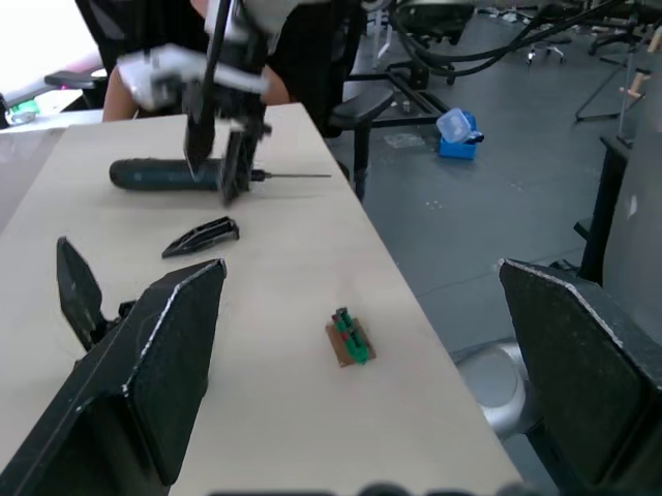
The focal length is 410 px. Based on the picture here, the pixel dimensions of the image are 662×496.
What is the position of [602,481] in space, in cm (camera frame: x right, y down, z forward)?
(4.4, 3.8, 6.5)

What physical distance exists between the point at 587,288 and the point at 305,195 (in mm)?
423

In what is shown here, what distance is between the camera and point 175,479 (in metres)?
0.070

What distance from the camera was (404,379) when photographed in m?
0.292

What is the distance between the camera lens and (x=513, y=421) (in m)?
0.384

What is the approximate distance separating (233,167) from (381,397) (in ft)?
0.909

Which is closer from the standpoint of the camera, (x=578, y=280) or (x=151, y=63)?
(x=578, y=280)

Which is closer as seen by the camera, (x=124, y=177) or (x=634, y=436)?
(x=634, y=436)

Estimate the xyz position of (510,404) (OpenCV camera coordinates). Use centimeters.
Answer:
(17.6, 15.4, 39.2)

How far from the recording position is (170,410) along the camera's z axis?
0.068m

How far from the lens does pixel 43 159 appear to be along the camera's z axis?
0.585m

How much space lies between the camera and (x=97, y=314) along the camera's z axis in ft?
0.730

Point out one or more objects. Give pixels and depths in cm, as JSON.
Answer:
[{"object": "electric screwdriver", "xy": [159, 173], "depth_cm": 47.5}]

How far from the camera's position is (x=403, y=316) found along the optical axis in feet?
1.107

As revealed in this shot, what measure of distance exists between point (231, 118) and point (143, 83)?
0.250 feet

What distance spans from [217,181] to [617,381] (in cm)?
45.4

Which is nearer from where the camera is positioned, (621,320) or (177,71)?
(621,320)

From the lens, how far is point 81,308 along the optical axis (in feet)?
0.687
